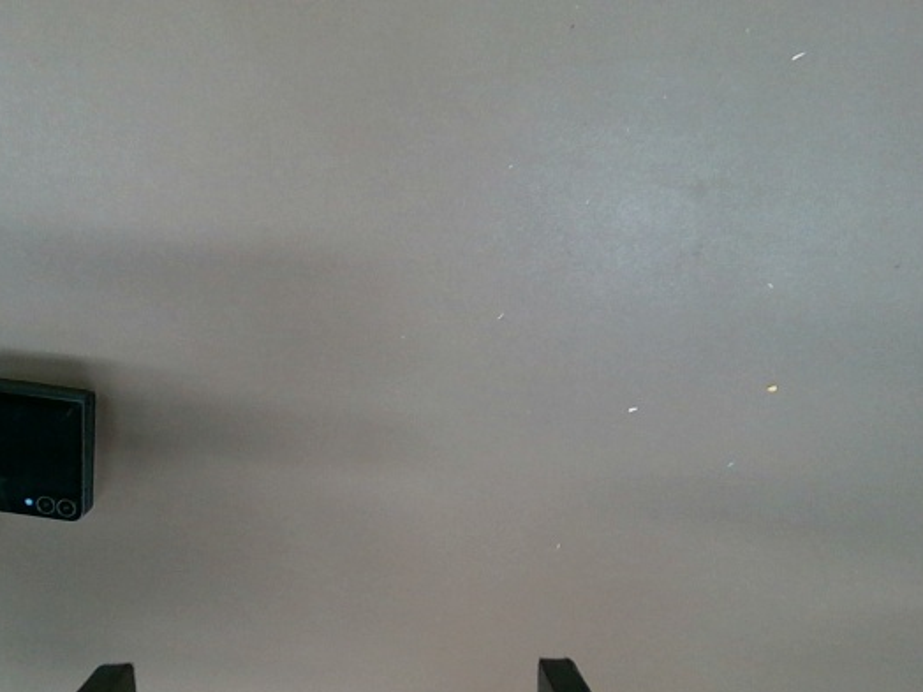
[request] Quick one: fingertip distance to the phone @ (x=32, y=446) (centimeters)?
[reply] 32.4
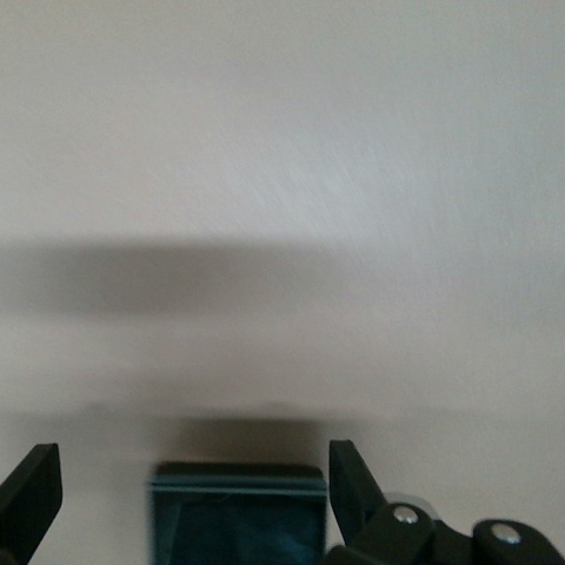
[request] Quick one: fingertip distance to the dark phone @ (x=239, y=524) (centimeters)?
[reply] 4.6
